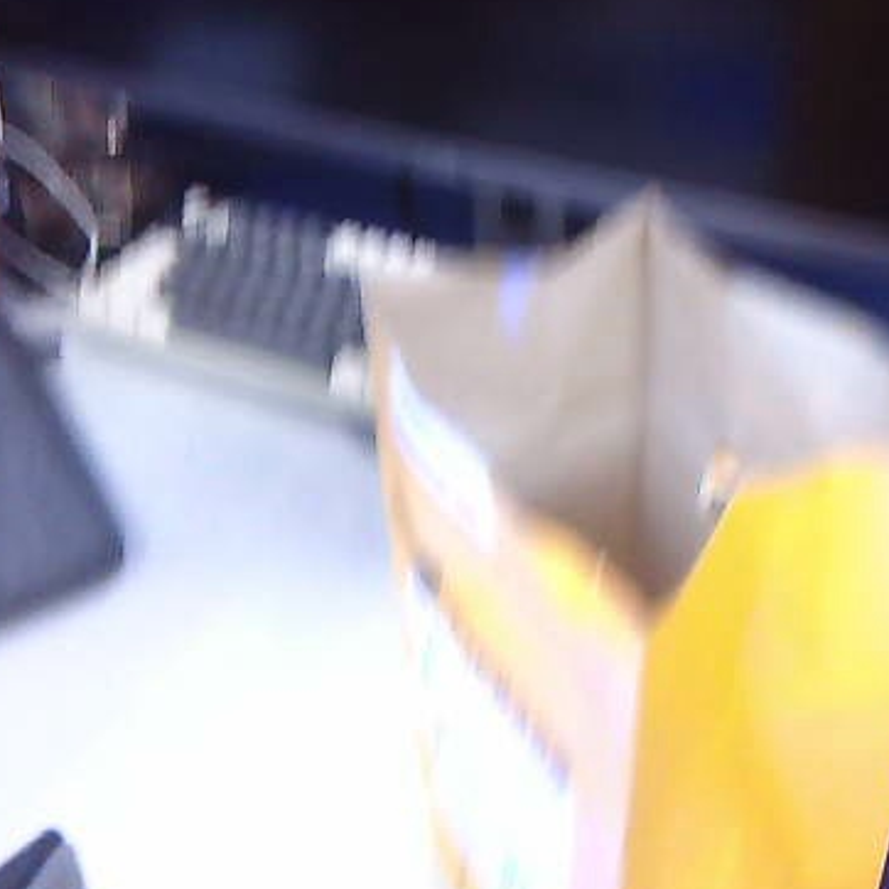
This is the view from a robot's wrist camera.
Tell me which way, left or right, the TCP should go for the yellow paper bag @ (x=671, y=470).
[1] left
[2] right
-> [2]
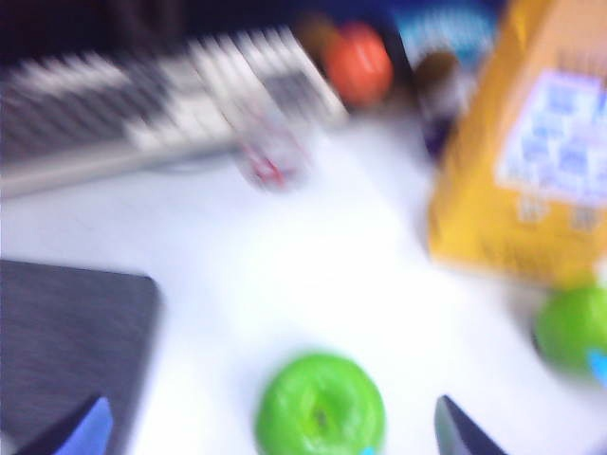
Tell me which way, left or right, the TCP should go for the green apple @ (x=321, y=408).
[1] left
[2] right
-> [2]
